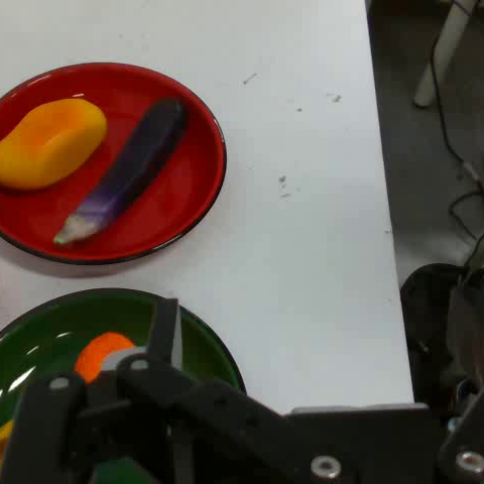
Please state which is bigger in real life, the red plate at pixel (x=26, y=217) or the eggplant.

the red plate

The eggplant is the destination. Which way should the red plate at pixel (x=26, y=217) be pushed: left or right?

right

Relative to where the red plate at pixel (x=26, y=217) is in the frame, is the eggplant up or down?

up

